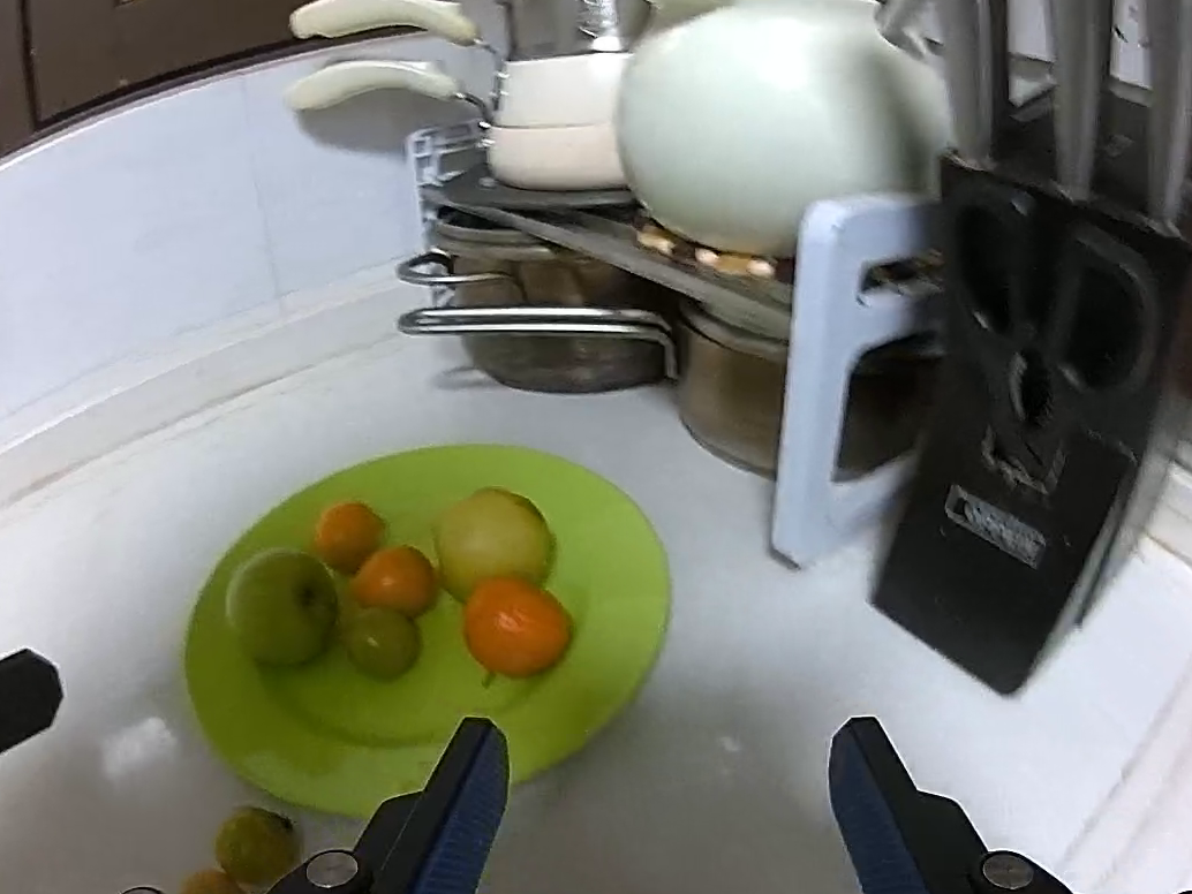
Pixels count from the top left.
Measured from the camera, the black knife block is 25.0 centimetres away.
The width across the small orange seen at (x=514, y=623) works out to 4.1 centimetres.
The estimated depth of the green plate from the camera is 24.2 centimetres.
